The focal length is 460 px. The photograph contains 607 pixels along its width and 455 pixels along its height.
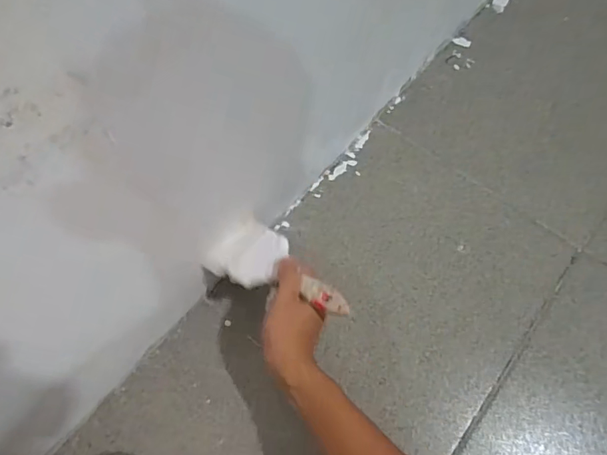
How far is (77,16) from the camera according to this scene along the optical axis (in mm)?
248

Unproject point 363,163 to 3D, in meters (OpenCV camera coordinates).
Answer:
(0.092, -0.098, 0.705)

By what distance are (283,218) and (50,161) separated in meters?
0.400

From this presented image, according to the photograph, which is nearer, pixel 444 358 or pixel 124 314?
pixel 124 314

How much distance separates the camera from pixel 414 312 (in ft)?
1.973

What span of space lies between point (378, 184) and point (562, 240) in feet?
0.888

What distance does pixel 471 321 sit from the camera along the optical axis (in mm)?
601

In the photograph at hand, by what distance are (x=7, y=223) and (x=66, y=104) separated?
87 millimetres

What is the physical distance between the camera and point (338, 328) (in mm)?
595

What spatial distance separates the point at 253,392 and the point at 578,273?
465mm

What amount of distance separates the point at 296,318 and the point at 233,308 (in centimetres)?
16.0

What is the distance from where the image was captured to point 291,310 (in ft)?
1.553

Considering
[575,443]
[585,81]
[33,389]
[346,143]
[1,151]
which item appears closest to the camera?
[1,151]

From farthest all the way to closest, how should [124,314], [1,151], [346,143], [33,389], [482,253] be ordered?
1. [346,143]
2. [482,253]
3. [124,314]
4. [33,389]
5. [1,151]

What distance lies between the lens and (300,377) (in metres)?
0.444

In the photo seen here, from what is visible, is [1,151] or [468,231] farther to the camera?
[468,231]

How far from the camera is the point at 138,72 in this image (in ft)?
0.966

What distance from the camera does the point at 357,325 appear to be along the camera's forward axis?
23.50 inches

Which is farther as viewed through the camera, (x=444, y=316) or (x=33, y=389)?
(x=444, y=316)

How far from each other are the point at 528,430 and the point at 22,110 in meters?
0.599

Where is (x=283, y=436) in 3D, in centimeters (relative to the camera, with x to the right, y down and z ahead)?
(-2.3, 24.9, 54.4)

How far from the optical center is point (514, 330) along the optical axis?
0.596 meters

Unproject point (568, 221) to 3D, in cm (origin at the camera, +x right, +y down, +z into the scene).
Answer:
(38.0, -0.9, 65.7)
